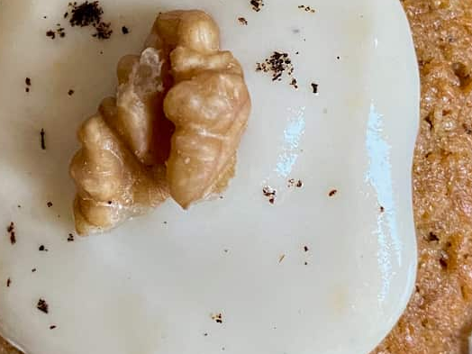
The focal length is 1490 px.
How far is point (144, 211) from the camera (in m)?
0.149
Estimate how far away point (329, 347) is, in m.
0.152
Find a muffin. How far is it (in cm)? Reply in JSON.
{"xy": [437, 167], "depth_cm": 15.7}
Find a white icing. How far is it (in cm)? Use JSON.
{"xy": [283, 190], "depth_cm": 15.0}
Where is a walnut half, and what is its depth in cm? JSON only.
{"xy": [163, 125], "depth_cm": 14.4}
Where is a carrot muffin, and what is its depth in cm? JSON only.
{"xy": [428, 155], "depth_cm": 15.6}
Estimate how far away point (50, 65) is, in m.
0.153
